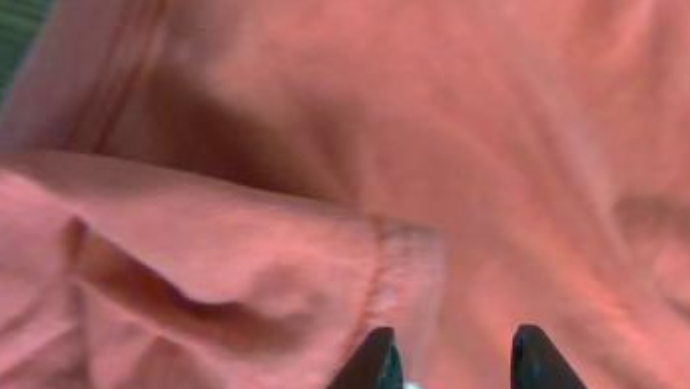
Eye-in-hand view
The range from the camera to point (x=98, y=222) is 13.7 cm.
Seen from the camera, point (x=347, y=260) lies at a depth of 14.0 cm.
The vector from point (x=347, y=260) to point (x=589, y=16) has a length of 10.8 cm.
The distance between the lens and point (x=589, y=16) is 18.4 cm.
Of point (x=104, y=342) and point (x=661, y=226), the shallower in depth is point (x=104, y=342).
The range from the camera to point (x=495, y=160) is 17.6 cm.
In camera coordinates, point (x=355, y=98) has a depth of 17.1 cm.
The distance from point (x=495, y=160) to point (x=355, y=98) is 4.2 cm.
